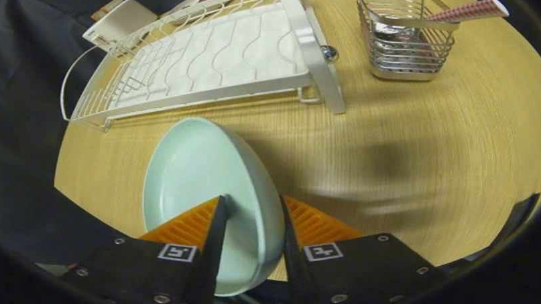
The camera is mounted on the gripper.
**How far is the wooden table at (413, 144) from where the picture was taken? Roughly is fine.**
7 in

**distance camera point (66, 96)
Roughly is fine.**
27 in

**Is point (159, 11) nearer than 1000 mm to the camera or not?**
yes

